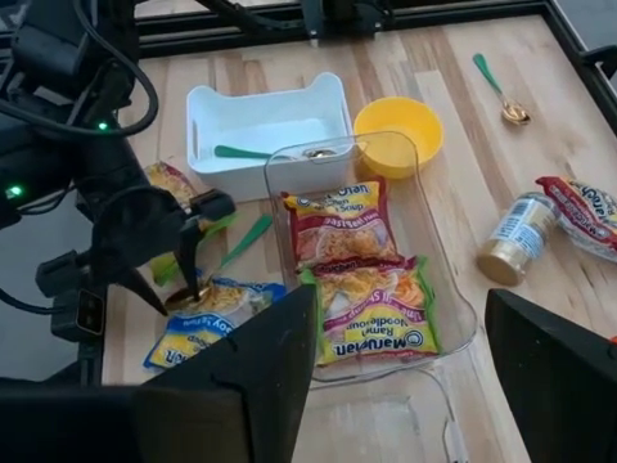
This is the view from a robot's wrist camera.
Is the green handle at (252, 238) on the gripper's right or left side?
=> left
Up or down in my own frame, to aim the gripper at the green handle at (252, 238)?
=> down
